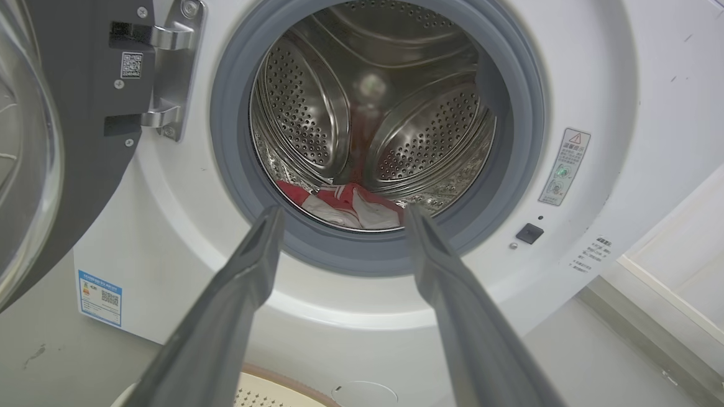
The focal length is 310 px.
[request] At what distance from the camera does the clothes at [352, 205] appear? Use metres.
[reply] approximately 0.638 metres
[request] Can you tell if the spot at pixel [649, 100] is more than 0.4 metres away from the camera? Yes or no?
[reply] no
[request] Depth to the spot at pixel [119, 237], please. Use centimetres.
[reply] approximately 38.3 centimetres
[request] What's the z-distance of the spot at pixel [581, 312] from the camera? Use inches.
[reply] approximately 55.9 inches
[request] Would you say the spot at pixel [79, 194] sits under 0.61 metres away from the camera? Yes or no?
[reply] yes
